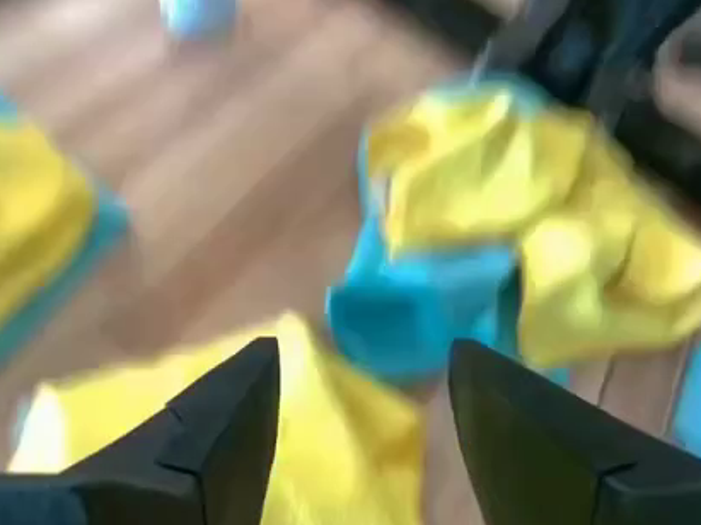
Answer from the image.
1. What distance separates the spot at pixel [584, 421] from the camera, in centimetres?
7 cm.
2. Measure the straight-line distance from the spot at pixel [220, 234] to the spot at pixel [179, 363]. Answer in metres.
0.10 m.
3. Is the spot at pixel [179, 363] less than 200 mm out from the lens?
No.
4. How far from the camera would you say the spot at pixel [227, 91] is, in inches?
16 in.
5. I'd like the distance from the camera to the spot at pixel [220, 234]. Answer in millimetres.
336 mm.
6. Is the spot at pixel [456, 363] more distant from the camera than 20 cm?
No.
